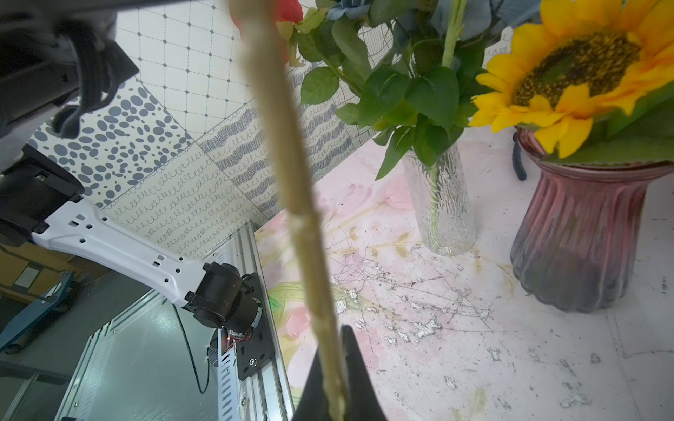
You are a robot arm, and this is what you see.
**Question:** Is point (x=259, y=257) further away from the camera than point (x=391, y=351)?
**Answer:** yep

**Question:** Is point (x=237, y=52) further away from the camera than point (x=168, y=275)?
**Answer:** yep

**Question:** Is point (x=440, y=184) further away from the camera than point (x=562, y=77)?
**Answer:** yep

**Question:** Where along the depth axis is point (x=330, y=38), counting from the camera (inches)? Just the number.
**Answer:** 9.2

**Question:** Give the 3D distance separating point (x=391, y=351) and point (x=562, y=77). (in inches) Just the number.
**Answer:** 13.1

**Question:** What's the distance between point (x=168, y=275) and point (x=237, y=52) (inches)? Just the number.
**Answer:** 17.7

